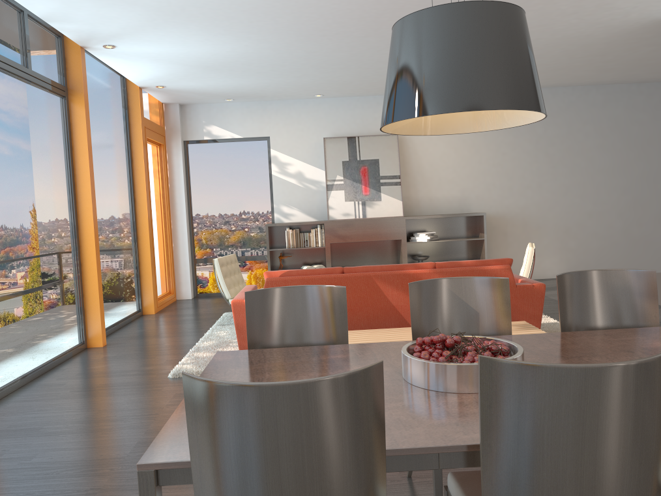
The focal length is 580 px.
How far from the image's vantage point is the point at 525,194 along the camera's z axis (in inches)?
376

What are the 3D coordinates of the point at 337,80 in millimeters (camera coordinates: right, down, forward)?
(105, -2365, 8140)

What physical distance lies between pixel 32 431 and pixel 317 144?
6603 mm

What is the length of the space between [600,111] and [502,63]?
8814 millimetres

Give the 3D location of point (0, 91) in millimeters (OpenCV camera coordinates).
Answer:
(-2712, -1288, 4747)

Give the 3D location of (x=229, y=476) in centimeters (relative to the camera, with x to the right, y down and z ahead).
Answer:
(-23, 51, 130)

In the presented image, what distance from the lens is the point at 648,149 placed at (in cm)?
955

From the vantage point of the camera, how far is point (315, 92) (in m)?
8.87

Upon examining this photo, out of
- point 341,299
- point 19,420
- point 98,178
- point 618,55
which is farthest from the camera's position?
point 618,55

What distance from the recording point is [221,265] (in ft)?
22.5

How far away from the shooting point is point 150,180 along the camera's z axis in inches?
338

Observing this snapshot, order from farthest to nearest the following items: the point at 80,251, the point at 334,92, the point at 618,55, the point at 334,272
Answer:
the point at 334,92 → the point at 618,55 → the point at 80,251 → the point at 334,272

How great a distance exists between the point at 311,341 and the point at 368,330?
6.11 feet

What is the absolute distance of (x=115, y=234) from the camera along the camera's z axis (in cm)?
726

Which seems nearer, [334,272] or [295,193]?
[334,272]

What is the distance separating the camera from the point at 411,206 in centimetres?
952

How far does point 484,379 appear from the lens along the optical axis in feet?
4.47

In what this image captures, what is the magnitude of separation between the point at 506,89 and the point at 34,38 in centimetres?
510

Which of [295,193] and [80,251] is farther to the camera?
[295,193]

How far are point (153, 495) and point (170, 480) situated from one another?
0.17ft

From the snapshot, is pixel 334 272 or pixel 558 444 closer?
pixel 558 444

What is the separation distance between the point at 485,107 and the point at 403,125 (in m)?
0.53

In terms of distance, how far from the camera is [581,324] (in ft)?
9.19
